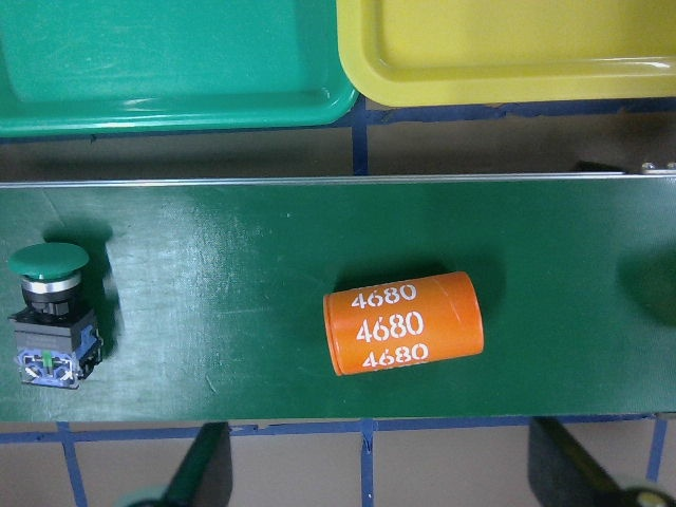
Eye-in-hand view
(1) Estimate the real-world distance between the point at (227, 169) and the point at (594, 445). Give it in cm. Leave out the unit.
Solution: 36.2
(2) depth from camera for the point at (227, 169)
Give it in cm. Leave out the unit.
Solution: 33.4
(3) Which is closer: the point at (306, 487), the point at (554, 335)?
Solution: point at (554, 335)
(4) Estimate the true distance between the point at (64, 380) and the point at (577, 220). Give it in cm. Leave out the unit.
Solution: 29.9
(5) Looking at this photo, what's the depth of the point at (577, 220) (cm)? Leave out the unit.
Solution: 27.3
